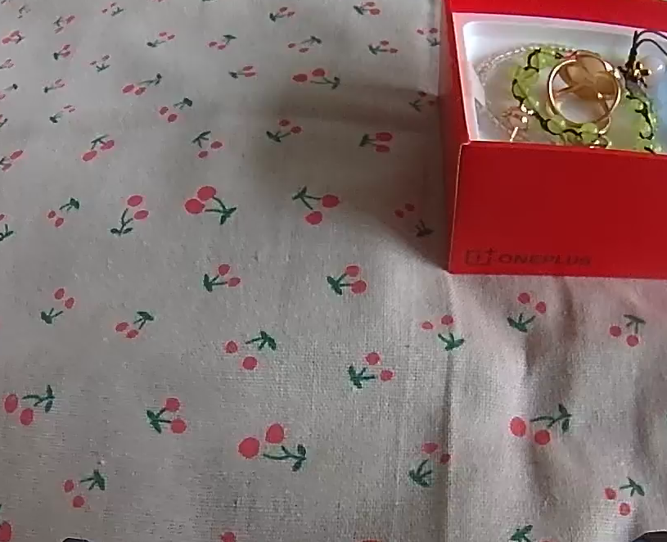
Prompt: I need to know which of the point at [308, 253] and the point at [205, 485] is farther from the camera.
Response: the point at [308, 253]

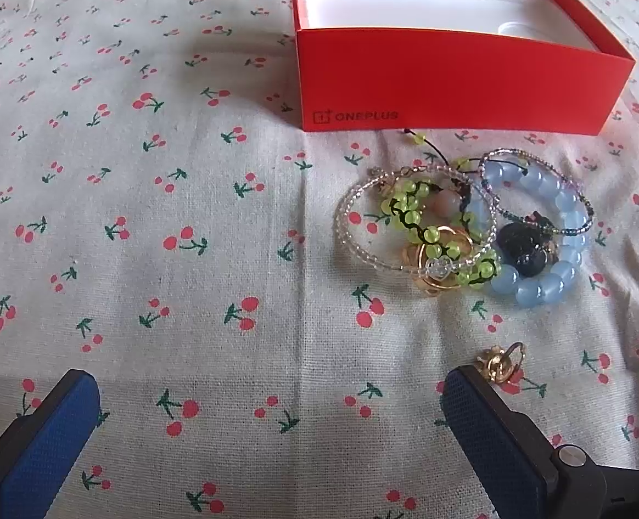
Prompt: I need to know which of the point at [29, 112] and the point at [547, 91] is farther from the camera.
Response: the point at [29, 112]

